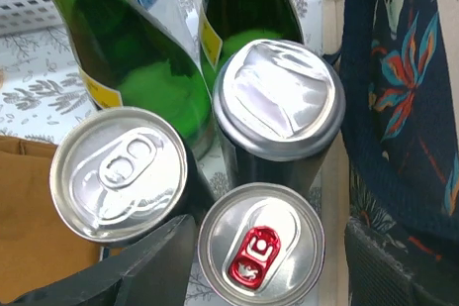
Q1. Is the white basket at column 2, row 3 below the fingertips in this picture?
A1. No.

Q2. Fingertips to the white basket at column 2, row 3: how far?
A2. The distance from the fingertips to the white basket at column 2, row 3 is 0.281 metres.

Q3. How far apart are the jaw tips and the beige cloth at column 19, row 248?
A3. The beige cloth at column 19, row 248 sits 0.205 metres from the gripper's fingertips.

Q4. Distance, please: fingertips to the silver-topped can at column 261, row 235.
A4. The separation between the fingertips and the silver-topped can at column 261, row 235 measures 0.007 metres.

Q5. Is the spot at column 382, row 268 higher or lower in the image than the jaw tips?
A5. The spot at column 382, row 268 is lower in the image.

